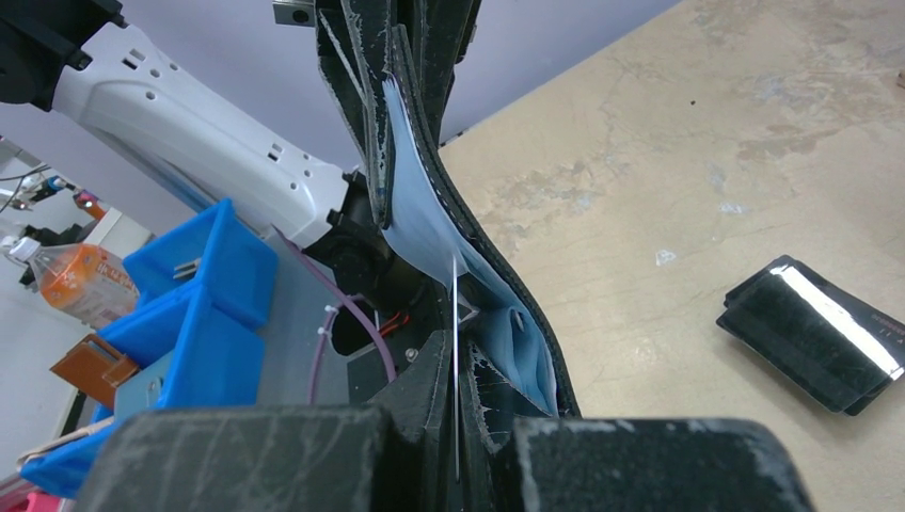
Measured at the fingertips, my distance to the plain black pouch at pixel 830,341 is 0.27 meters.
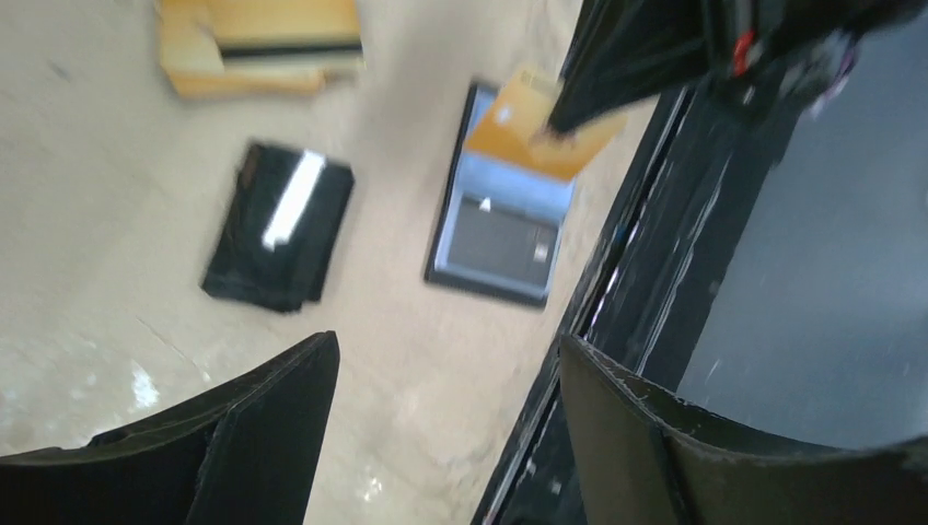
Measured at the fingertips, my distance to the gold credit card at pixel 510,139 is 0.14 meters.
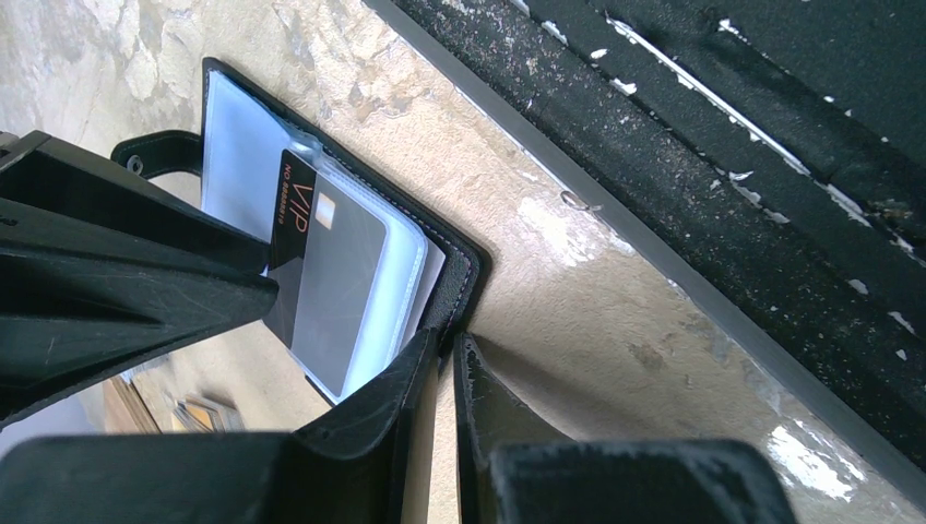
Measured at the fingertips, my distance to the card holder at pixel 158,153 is 0.16 meters.
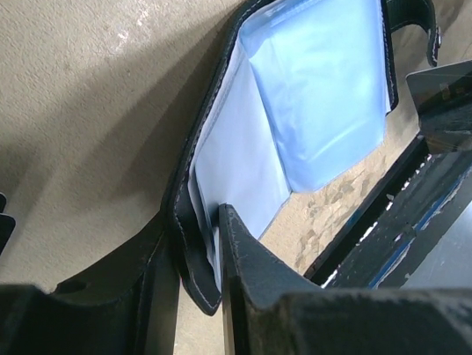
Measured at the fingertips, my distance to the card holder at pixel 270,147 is 0.04 meters.
